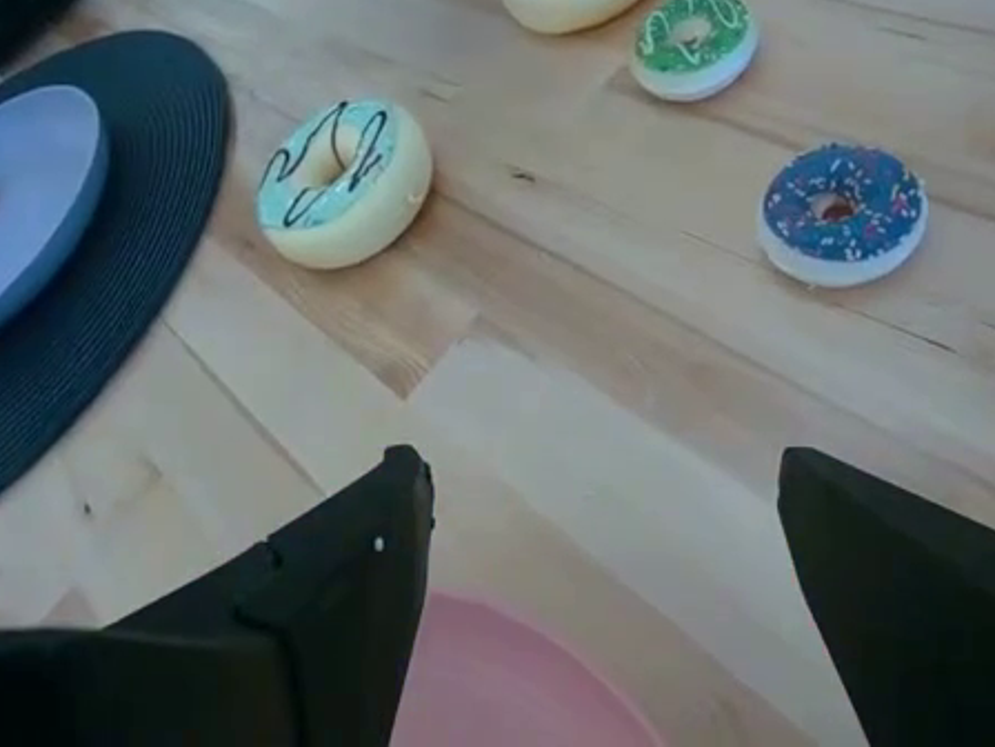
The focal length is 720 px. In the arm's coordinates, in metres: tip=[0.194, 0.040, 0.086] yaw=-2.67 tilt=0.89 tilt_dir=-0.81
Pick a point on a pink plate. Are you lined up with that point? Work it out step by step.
Pink plate: at (500, 690)
Spot straight below the gripper: (707, 588)
Offset right in the picture: about -0.057 m
Offset up in the picture: about -0.025 m
Picture right, in the arm's axes = (cos(yaw), sin(yaw)) = (cos(-2.67), sin(-2.67)) = (-0.891, -0.454)
Picture up, in the arm's axes = (-sin(yaw), cos(yaw)) = (0.454, -0.891)
Move = offset right * picture right + offset up * picture up = -0.057 * (-0.891, -0.454) + (-0.025) * (0.454, -0.891) = (0.039, 0.048) m
Goal = tip + move = (0.194, 0.040) + (0.039, 0.048) = (0.233, 0.088) m
Distance to move = sqrt(0.039^2 + 0.048^2) = 0.062 m
Lined up (within 0.02 m)? 0.062 >= 0.02, so no
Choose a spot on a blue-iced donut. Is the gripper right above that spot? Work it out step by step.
Blue-iced donut: at (845, 198)
Spot straight below the gripper: (707, 588)
Offset right in the picture: about 0.056 m
Offset up in the picture: about 0.112 m
Picture right, in the arm's axes = (cos(yaw), sin(yaw)) = (cos(-2.67), sin(-2.67)) = (-0.891, -0.454)
Picture up, in the arm's axes = (-sin(yaw), cos(yaw)) = (0.454, -0.891)
Move = offset right * picture right + offset up * picture up = 0.056 * (-0.891, -0.454) + 0.112 * (0.454, -0.891) = (0.001, -0.125) m
Goal = tip + move = (0.194, 0.040) + (0.001, -0.125) = (0.195, -0.085) m
Distance to move = sqrt(0.001^2 + (-0.125)^2) = 0.125 m
Lined up (within 0.02 m)? 0.125 >= 0.02, so no
